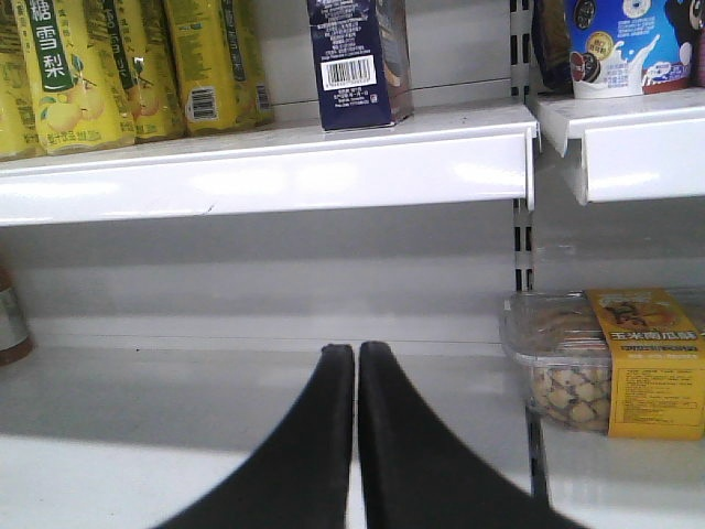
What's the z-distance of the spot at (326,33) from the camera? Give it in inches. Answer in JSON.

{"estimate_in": 12.1}

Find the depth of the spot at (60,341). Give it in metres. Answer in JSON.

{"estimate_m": 0.838}

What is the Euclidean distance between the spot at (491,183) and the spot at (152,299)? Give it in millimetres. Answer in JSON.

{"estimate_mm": 630}

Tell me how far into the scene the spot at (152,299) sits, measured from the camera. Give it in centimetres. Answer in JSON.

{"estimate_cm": 76.0}

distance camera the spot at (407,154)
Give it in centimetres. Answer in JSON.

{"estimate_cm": 25.1}

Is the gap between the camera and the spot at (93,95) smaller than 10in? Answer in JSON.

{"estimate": false}

